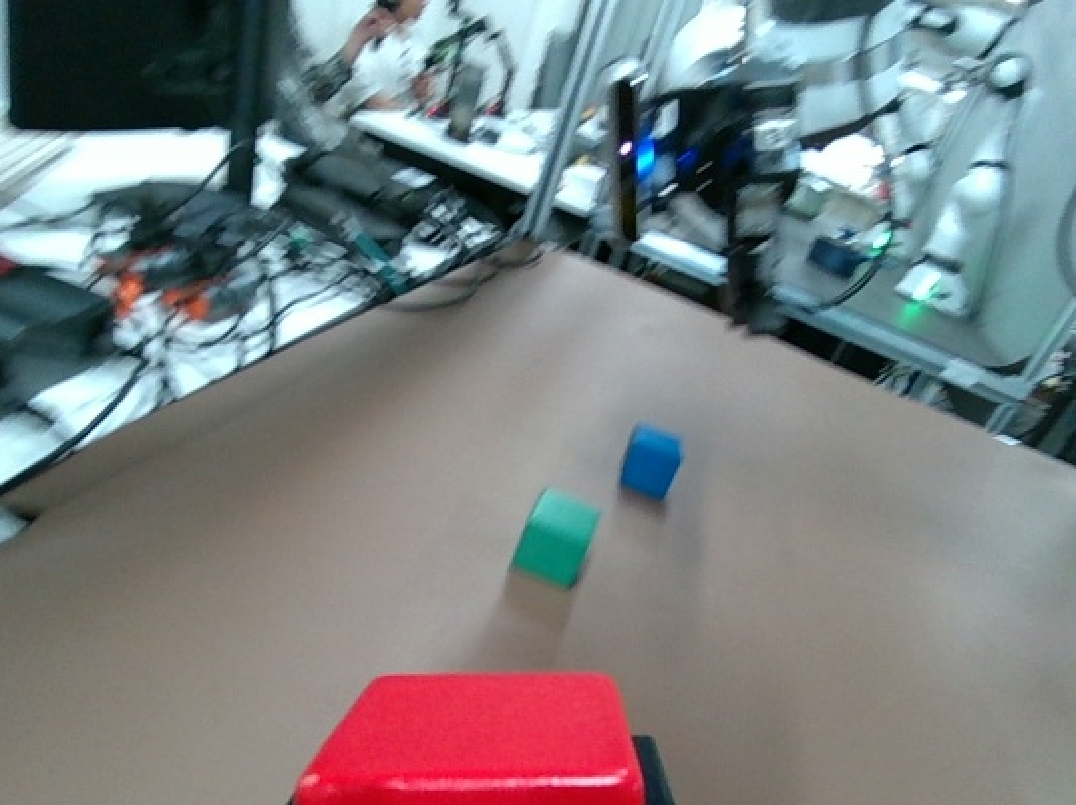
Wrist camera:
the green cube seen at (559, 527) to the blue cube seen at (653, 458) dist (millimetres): 208
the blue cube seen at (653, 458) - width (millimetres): 51
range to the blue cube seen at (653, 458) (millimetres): 757
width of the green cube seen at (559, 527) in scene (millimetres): 51
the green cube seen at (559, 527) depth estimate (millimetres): 582
